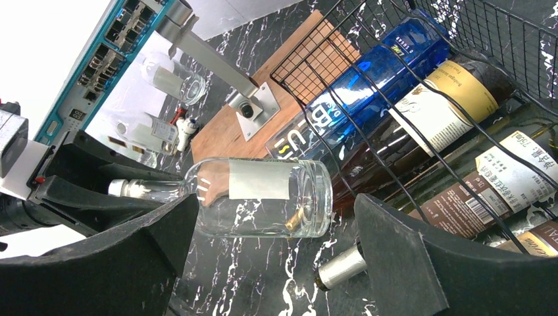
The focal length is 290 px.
Looking at the rack at 481,26, you'd find the gripper off to the left in this shot.
In this shot, the vertical image direction of the rack at 481,26 with respect to the wine bottle at 471,81 is up.
Direction to move the gripper sideways, away from the wine bottle at 471,81: left.
